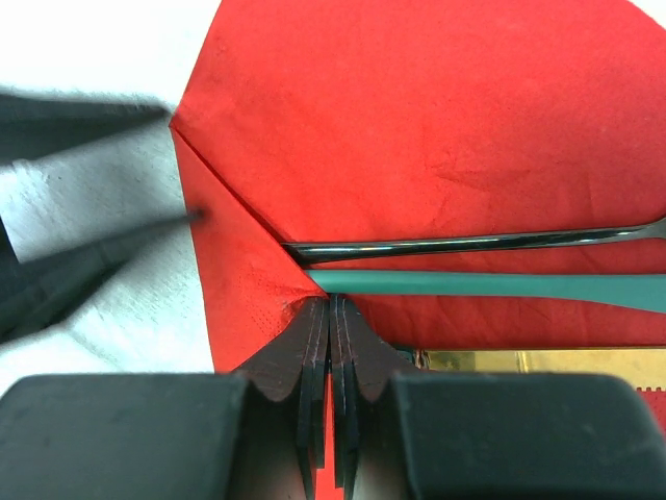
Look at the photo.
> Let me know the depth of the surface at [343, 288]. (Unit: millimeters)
142
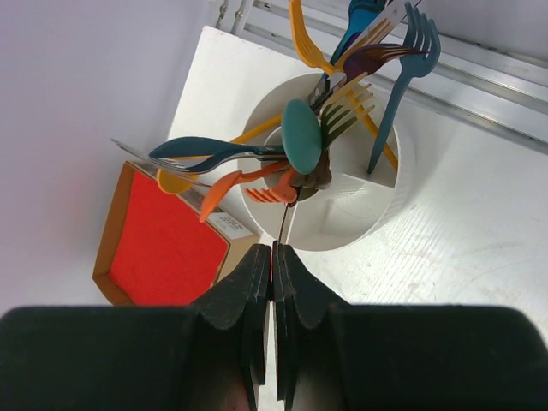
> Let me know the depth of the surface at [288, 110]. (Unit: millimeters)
176
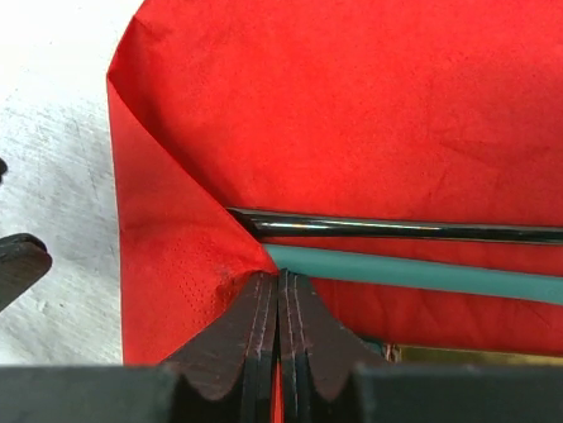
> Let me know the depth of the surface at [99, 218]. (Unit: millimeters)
173
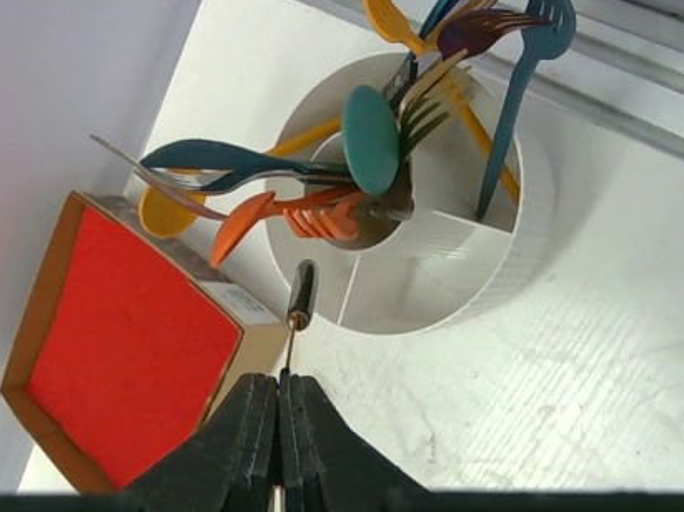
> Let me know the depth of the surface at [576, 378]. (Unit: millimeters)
386
